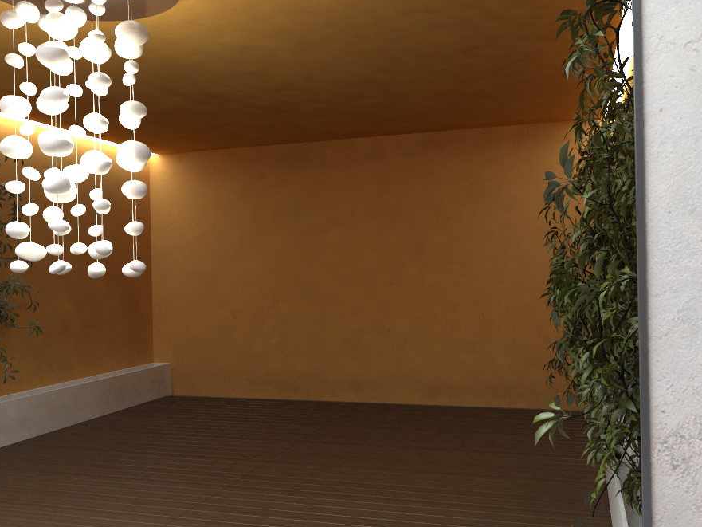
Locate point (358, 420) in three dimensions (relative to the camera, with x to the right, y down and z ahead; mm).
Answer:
(79, 1552, 6962)

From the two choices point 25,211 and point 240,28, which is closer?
point 25,211

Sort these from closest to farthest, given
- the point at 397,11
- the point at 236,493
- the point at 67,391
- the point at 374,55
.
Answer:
the point at 397,11
the point at 236,493
the point at 374,55
the point at 67,391

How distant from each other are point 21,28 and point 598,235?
12.2 feet

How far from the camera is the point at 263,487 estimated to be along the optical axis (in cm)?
483

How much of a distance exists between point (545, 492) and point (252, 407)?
12.9 ft

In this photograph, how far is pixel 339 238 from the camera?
810 centimetres

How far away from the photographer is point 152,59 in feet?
16.4

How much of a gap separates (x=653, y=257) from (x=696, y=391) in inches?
14.0

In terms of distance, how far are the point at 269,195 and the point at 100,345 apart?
256 centimetres

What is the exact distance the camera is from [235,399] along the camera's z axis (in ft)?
27.2

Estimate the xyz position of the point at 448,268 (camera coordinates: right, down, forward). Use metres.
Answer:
(1.06, 0.05, 7.72)

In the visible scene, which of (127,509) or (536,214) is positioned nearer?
(127,509)

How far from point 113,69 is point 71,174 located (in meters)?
1.97

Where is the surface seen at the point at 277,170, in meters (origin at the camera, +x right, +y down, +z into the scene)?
(-0.86, -1.10, 8.34)

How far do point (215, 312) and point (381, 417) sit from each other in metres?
2.64

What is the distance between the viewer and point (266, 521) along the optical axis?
13.7 feet

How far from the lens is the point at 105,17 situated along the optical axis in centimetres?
399

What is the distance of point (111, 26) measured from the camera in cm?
432

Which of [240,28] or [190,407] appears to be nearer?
[240,28]

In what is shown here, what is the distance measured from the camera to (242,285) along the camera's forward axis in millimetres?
8483

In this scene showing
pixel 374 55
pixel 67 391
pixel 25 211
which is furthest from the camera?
pixel 67 391

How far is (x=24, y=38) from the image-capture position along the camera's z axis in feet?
14.8
